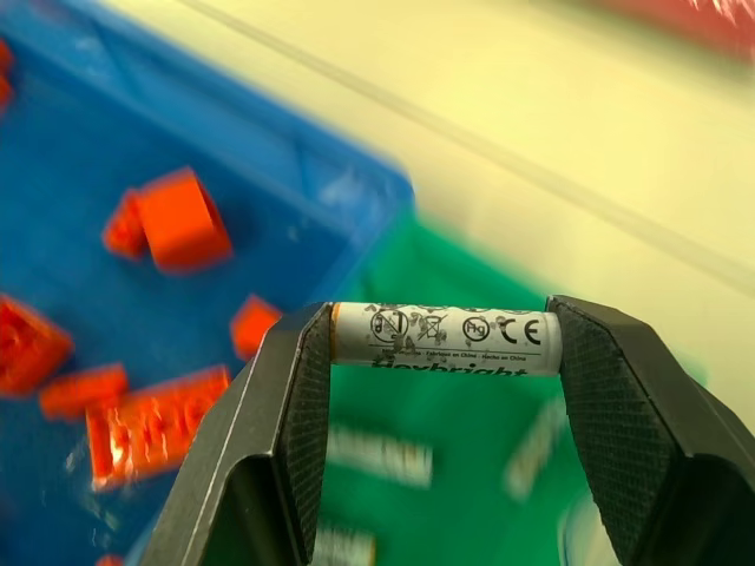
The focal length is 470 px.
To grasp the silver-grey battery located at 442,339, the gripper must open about 0.5 inches.
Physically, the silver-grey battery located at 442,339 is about 1.8 inches in length.
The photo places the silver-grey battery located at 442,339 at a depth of 3.7 inches.
